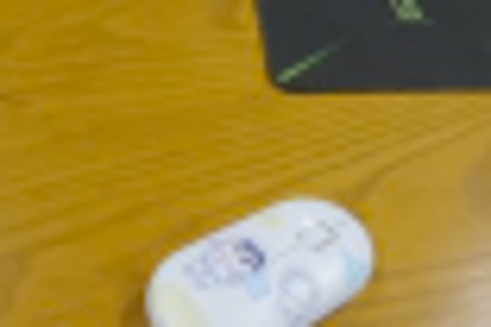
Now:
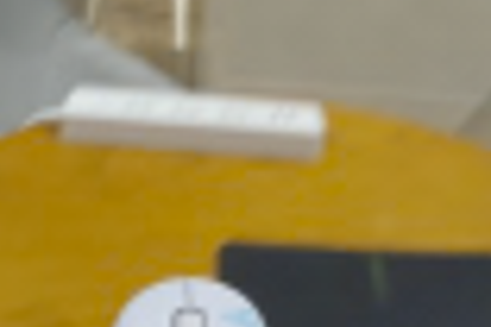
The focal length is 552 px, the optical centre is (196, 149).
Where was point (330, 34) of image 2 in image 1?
out of view
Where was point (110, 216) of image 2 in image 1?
out of view
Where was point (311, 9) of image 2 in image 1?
out of view
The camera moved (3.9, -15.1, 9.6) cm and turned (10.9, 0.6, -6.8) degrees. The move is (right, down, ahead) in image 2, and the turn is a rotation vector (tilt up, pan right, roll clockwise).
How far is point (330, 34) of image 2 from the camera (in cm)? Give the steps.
In image 1: out of view, so can't triangulate
Depth by eye ~ 96.5 cm
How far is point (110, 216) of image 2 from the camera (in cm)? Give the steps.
In image 1: out of view, so can't triangulate
Depth by eye ~ 42.4 cm
